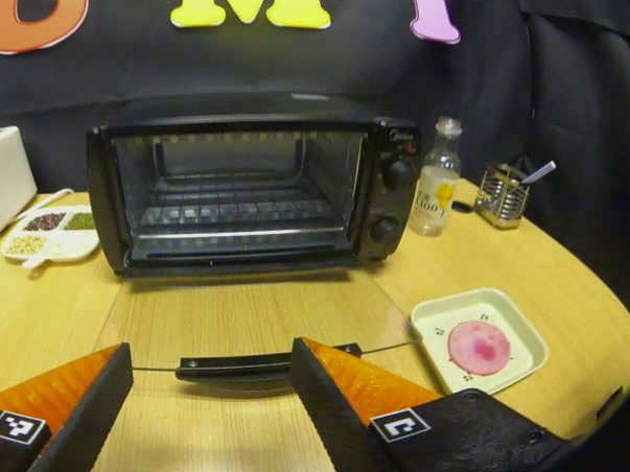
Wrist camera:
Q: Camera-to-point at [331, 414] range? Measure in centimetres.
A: ~10.4 cm
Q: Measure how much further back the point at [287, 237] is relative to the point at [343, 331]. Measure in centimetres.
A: ~5.8 cm
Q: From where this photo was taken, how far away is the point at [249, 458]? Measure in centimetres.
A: ~17.6 cm
